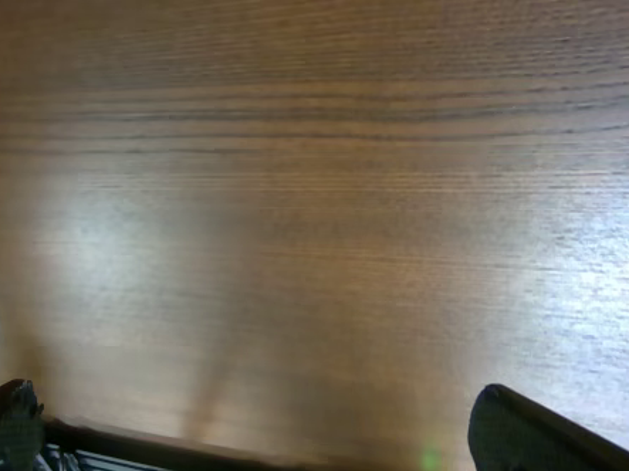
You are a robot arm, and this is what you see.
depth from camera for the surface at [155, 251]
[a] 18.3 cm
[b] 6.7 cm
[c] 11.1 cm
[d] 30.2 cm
[d] 30.2 cm
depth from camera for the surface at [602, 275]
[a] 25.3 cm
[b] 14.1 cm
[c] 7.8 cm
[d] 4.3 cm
[a] 25.3 cm
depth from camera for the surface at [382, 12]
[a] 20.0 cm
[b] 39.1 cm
[a] 20.0 cm
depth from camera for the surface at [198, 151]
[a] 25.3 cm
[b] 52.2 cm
[a] 25.3 cm
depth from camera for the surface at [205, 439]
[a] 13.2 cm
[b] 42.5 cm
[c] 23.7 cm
[b] 42.5 cm
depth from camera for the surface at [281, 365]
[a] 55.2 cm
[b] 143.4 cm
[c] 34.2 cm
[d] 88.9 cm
[c] 34.2 cm
